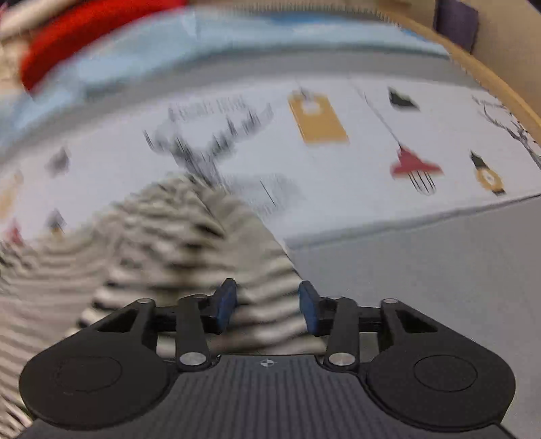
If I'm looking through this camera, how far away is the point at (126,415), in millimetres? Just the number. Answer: 34
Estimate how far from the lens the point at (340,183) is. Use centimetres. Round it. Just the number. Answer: 26
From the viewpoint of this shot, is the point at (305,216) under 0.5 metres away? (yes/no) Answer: Yes.
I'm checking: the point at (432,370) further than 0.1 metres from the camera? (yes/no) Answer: No.
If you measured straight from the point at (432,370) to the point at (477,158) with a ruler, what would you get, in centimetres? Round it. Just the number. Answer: 37
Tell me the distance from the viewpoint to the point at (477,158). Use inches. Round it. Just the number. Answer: 11
